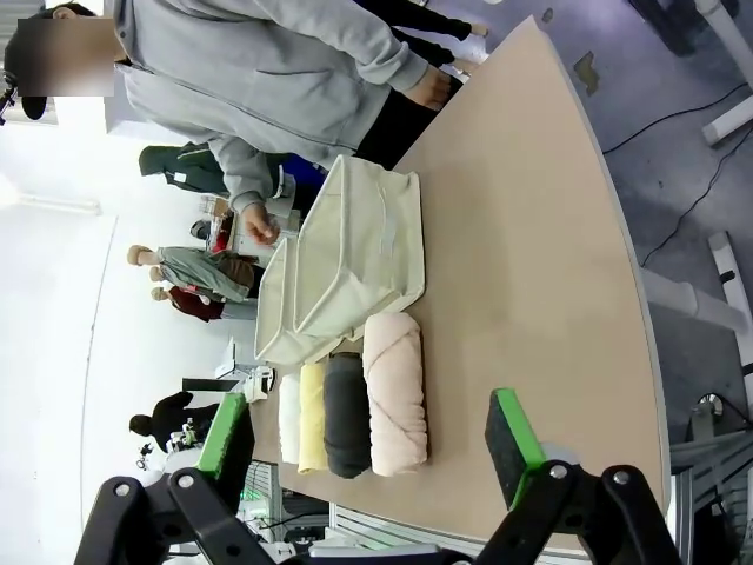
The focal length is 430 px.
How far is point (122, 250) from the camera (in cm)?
475.9
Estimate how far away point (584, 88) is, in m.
1.392
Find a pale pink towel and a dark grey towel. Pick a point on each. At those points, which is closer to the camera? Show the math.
Pale pink towel: pixel (393, 371), depth ≈ 53.7 cm
Dark grey towel: pixel (346, 400), depth ≈ 65.8 cm
Comparison: 53.7 < 65.8
Closer: pale pink towel
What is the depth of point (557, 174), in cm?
40.0
